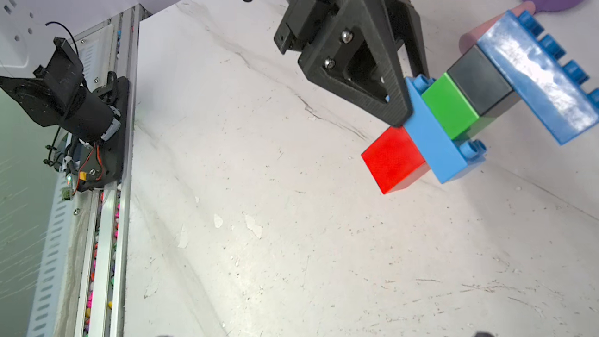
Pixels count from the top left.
How long is the green brick @ column 445, row 99 please (centimetres)?
3.6
From where the camera stands, is the green brick @ column 445, row 99 or the top blue brick @ column 546, row 84 closer?
top blue brick
